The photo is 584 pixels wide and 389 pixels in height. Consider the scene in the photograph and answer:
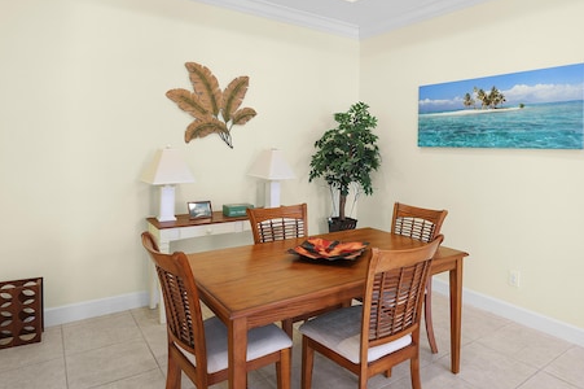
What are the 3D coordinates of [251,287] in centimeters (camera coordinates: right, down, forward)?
(-17, 40, 180)

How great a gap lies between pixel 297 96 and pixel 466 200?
6.54 ft

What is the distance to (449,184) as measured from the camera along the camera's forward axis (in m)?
3.54

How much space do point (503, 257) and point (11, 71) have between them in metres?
3.94

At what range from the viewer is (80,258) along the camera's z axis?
128 inches

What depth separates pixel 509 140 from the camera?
301 centimetres

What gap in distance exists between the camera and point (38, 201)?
3073 millimetres

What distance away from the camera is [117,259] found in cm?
339

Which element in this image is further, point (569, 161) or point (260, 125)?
point (260, 125)

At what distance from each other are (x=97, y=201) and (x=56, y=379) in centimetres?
128

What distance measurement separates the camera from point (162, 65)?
134 inches

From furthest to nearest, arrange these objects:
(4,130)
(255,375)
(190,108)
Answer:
1. (190,108)
2. (4,130)
3. (255,375)

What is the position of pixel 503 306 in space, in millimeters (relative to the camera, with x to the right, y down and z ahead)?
(1737, 916, 3171)

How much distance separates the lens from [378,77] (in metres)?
4.27

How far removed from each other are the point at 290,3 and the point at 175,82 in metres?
1.34

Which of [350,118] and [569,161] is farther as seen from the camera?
[350,118]

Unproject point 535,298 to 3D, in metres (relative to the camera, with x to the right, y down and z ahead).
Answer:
(1.89, 0.80, 2.96)

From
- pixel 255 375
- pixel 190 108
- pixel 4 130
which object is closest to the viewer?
pixel 255 375

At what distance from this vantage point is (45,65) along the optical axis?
300cm

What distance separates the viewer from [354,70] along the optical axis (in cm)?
452

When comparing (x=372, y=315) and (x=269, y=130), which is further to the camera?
(x=269, y=130)

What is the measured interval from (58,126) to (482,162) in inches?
132

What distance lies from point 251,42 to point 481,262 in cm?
293
